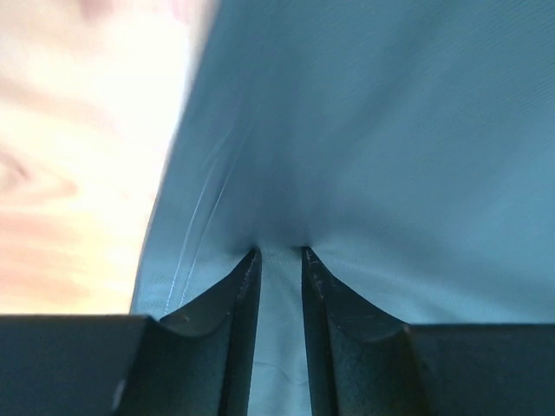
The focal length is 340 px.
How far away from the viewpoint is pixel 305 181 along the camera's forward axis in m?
0.128

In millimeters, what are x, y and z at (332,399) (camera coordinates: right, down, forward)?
(10, 37, 66)

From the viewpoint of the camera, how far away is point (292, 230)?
142 mm

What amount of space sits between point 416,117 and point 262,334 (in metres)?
0.131

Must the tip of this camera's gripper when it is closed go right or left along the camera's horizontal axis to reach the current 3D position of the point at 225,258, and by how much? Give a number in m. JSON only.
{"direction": "left", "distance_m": 0.024}

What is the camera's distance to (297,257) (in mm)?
151

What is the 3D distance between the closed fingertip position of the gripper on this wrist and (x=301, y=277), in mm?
17

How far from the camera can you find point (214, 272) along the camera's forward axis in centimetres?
15.5

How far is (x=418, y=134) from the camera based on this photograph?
0.119m

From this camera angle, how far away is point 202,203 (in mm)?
133

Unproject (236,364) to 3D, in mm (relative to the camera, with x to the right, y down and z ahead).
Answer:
(-10, 34, 75)

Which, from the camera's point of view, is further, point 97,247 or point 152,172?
point 97,247

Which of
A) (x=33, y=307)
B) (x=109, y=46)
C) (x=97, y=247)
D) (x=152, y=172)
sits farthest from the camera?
(x=33, y=307)

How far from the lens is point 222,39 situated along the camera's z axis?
3.88 inches

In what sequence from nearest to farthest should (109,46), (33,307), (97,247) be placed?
1. (109,46)
2. (97,247)
3. (33,307)

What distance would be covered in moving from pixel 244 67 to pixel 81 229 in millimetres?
95

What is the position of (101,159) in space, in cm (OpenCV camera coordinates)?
(-6.5, -1.8, 12.0)

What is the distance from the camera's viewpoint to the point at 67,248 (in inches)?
5.69

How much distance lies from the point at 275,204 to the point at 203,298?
0.182ft

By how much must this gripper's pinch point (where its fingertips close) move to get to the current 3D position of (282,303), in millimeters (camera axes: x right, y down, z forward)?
(1, 26, 19)

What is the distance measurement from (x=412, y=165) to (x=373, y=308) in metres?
0.064

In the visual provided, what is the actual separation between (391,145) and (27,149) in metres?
0.128

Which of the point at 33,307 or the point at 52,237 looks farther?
the point at 33,307

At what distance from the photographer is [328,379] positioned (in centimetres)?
6.7

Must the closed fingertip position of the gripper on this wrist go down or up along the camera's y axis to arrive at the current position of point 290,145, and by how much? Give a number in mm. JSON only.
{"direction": "up", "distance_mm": 44}

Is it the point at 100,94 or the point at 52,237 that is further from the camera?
the point at 52,237

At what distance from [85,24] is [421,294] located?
0.557ft
